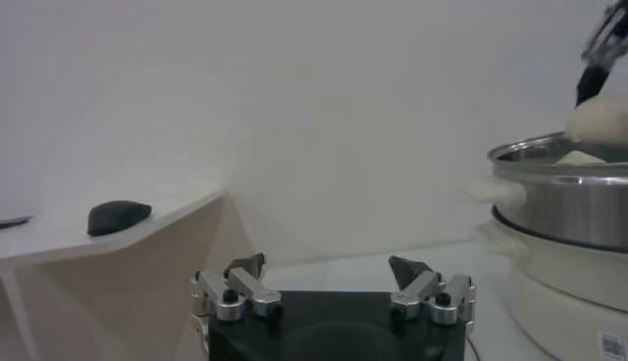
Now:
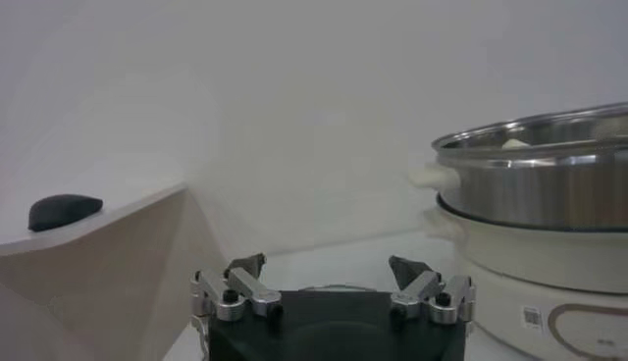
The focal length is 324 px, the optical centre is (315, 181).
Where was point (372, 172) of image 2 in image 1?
[413, 181]
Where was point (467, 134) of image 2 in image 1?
[525, 145]
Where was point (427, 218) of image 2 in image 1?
[482, 232]
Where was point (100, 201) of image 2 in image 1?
[149, 207]
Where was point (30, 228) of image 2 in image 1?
[89, 232]
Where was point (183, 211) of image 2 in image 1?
[223, 217]
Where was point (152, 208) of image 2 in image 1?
[192, 213]
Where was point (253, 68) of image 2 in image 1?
[295, 76]
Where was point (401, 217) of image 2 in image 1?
[443, 227]
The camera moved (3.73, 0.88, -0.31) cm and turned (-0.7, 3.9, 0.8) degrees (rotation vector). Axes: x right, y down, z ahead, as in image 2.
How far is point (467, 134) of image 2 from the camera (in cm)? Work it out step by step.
Match in image 1: (525, 145)
Lens distortion: small
Corrected for the turn = (525, 145) rotated by (0.7, -3.9, -0.8) degrees = (495, 140)
Shift in x = 495 - 467 = 28 px
Pixels from centre = 495 - 315 = 180 px
Depth = (focal length * move right - pixels from centre * move ahead) / shift = (324 * 3.73 - 180 * (-0.31)) / 28 = (1208.52 - (-55.8)) / 28 = 1264.32 / 28 = 45.2 cm
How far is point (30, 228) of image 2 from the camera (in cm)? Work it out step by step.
Match in image 1: (89, 232)
Lens distortion: small
Corrected for the turn = (89, 232) rotated by (0.7, -3.9, -0.8) degrees = (56, 234)
Shift in x = 56 - 30 = 26 px
Pixels from centre = 56 - 315 = -259 px
Depth = (focal length * move right - pixels from centre * move ahead) / shift = (324 * 3.73 - (-259) * (-0.31)) / 26 = (1208.52 - 80.29) / 26 = 1128.23 / 26 = 43.4 cm
